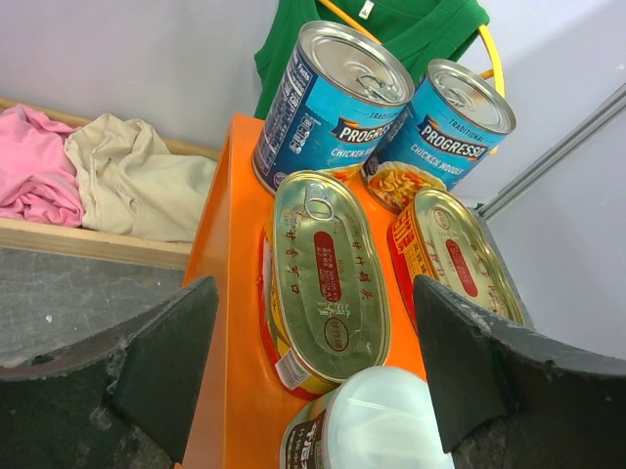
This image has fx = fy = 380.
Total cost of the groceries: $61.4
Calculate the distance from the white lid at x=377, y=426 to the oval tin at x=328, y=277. 9.1cm
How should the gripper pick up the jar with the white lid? Grip it firmly around its sides and keep it upright as you lift.
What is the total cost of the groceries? $61.4
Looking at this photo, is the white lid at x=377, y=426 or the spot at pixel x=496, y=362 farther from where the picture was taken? the white lid at x=377, y=426
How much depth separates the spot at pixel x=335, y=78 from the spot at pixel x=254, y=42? 35.2cm
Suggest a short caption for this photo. Canned food on an orange shelf
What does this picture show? A dark two-fingered gripper is over an orange surface holding round and oval cans and a white-lidded container, with pink, cream and green cloth nearby.
